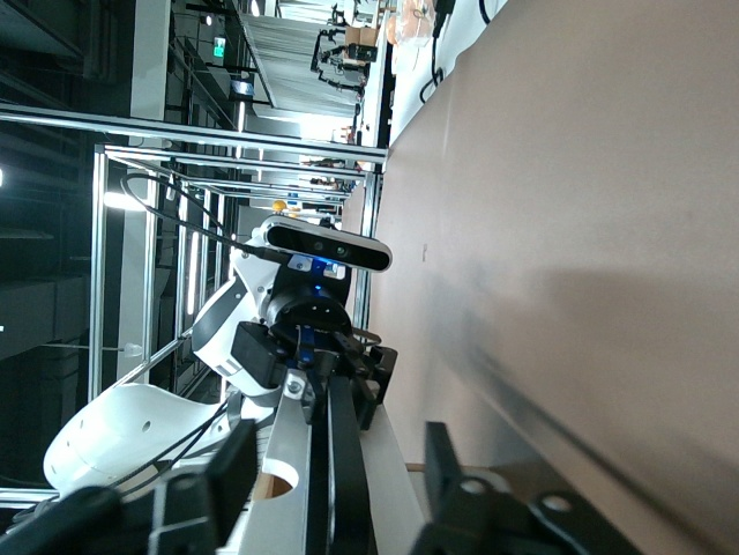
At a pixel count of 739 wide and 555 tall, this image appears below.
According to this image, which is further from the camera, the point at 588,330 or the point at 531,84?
the point at 531,84

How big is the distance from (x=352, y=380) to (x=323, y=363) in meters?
0.021

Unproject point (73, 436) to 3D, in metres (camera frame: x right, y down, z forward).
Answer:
(-0.386, 0.203, 0.571)

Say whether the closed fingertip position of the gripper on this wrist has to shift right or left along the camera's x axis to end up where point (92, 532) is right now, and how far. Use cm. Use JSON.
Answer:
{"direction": "left", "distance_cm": 5.1}

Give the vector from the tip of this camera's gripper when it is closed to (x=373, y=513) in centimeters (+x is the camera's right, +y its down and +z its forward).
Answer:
(1.1, 3.7, 1.9)

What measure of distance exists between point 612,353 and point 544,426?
3.69 inches

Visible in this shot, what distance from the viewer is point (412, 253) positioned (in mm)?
833

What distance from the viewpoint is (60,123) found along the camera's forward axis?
3.955 ft

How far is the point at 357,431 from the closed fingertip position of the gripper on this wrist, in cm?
2.9

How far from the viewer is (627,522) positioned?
0.751 ft

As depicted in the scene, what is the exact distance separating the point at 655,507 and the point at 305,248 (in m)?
0.270

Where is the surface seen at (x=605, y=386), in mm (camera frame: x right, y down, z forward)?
(135, 62, 256)

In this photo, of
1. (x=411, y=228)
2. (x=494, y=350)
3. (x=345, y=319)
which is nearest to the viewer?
(x=345, y=319)

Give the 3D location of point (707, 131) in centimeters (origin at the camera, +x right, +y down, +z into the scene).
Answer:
(15.2, -6.7, 20.1)

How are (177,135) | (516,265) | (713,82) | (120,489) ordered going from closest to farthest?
(713,82) → (516,265) → (120,489) → (177,135)

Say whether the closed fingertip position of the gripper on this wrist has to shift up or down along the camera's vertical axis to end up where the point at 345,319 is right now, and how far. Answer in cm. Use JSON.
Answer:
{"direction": "up", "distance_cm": 2.9}

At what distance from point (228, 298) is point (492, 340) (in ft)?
0.879

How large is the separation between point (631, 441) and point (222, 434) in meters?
0.462

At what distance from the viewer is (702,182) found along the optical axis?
202 millimetres

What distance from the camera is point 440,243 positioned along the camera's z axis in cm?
65.0

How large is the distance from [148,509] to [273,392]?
272mm

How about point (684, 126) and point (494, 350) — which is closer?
point (684, 126)

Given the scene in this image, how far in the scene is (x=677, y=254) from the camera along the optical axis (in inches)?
8.35

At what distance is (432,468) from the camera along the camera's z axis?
13.3cm

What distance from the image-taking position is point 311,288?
0.357 meters

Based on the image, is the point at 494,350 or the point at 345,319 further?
the point at 494,350

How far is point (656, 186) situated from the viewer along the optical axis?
0.756 ft
